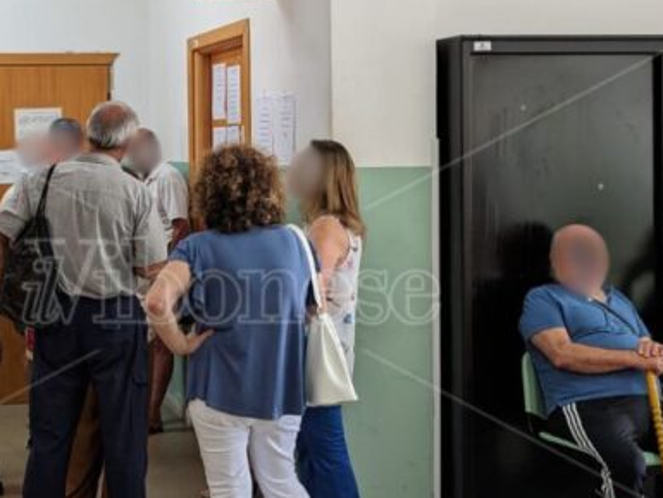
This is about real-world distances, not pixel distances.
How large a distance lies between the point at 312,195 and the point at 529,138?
888mm

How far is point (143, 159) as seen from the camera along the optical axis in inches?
208

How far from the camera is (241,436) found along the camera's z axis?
128 inches

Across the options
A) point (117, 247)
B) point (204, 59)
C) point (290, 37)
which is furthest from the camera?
point (204, 59)

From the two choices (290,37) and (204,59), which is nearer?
(290,37)

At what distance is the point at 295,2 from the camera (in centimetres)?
457

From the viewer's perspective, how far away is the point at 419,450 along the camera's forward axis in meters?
4.37

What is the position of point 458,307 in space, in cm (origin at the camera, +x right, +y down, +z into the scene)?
(45, 21, 427)

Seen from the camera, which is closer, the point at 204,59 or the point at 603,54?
the point at 603,54

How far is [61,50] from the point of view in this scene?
6750 mm

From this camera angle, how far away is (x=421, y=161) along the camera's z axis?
14.1 feet

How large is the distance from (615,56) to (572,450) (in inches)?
56.5

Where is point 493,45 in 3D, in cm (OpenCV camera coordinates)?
(57, -72, 422)

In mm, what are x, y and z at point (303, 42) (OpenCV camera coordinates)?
(-106, -788, 4487)

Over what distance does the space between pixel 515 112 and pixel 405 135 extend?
1.31 feet

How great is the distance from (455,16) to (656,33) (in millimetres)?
823

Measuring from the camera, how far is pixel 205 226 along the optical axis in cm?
336

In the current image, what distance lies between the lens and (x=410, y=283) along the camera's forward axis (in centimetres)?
432

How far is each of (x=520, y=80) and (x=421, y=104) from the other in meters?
0.36

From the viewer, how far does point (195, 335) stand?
3.28 metres

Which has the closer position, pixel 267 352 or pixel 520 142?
pixel 267 352

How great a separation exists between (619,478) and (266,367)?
1283mm

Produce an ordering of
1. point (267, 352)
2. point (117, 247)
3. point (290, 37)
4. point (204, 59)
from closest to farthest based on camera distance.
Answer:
1. point (267, 352)
2. point (117, 247)
3. point (290, 37)
4. point (204, 59)
